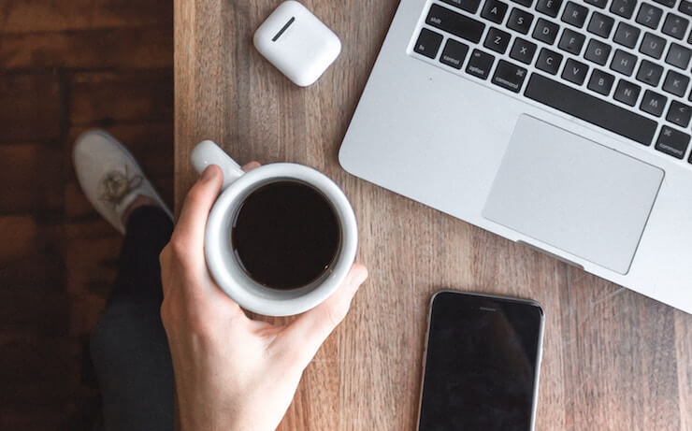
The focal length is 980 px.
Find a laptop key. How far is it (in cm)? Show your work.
Position in the image: (590, 108)
Opposite edges: (527, 83), (653, 134)
Size in pixels = √((653 − 527)² + (134 − 83)²) = 136 px
Actual size ≈ 9.1 cm
Depth = focal length × actual size ÷ size in pixels = 980 × 9.1 ÷ 136 = 65.6 cm
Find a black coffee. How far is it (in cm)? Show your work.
Position in the image: (285, 235)
Opposite edges: (259, 282), (311, 187)
Size in pixels = √((311 − 259)² + (282 − 187)²) = 108 px
Actual size ≈ 6.9 cm
Depth = focal length × actual size ÷ size in pixels = 980 × 6.9 ÷ 108 = 62.6 cm
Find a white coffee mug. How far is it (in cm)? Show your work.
Position in the image: (224, 224)
Opposite edges: (202, 142), (318, 303)
Size in pixels = √((318 − 202)² + (303 − 142)²) = 198 px
Actual size ≈ 11.9 cm
Depth = focal length × actual size ÷ size in pixels = 980 × 11.9 ÷ 198 = 58.9 cm
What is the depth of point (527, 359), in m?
0.676
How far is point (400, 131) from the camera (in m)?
0.666
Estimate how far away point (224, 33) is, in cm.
68.0
